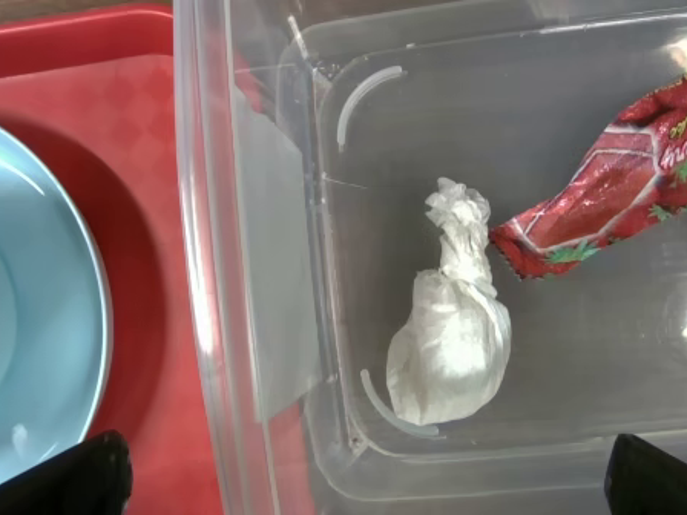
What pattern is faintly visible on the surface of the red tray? A checkered diamond pattern
How far does the TCP still need to travel forward to reach the level of the white tissue scrap at <453, 337> (cm)? Digits only. 6.7
How much should the end effector move right or left, up or down, and forward or back to get to the red foil wrapper at <664, 146> (cm)? Digits only. Use signs: + is right and down and forward. +10.9, -3.8, +11.4
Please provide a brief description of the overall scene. A transparent container holds a twisted white bundle and a shiny red packet with green markings. To its left, a light blue round dish rests on a red tray. Two dark gripper fingers are visible at the lower edge of the view.
Verify: TCP axis passes within 2 cm of the white tissue scrap at <453, 337>. no
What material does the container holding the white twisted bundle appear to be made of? Clear plastic
